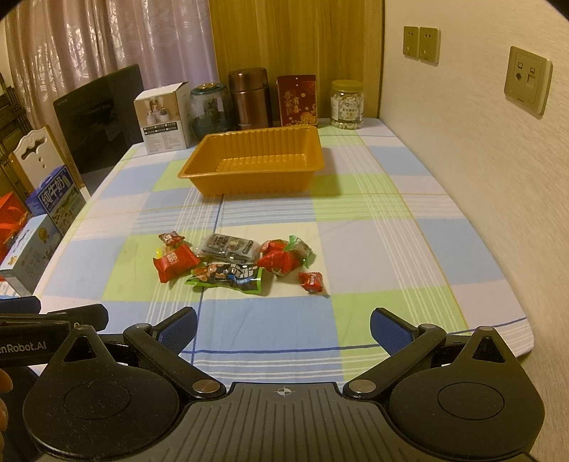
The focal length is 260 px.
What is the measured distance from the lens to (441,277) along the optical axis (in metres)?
0.336

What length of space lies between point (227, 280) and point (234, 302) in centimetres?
3.1

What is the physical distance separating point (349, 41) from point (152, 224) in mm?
726

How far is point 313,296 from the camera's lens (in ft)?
1.096

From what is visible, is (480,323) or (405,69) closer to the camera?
(480,323)

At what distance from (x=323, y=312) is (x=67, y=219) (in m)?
1.044

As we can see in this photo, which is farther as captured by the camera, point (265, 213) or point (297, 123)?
point (297, 123)

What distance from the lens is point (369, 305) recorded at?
1.042ft

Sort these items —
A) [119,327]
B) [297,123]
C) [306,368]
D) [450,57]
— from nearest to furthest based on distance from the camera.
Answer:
1. [306,368]
2. [119,327]
3. [450,57]
4. [297,123]

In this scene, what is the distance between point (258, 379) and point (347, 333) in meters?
0.114

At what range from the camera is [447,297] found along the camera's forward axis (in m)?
0.311

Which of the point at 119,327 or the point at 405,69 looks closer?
the point at 119,327

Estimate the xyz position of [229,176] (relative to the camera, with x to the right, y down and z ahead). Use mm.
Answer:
(-102, -125, 460)

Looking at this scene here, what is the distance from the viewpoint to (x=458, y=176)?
0.431m

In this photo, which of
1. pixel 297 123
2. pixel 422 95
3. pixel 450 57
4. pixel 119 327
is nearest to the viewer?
pixel 119 327

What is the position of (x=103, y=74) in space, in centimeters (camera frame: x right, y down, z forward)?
(-114.6, -107.5, 110.6)

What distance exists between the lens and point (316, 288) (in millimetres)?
326

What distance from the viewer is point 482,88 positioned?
29.6 centimetres

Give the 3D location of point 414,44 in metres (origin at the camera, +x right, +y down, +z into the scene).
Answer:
(0.308, -0.484, 0.447)

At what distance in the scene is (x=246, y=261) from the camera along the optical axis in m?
0.378

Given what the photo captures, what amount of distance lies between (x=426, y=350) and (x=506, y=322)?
0.340 m

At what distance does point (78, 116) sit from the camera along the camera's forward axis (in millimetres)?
703

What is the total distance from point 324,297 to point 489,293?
0.252m
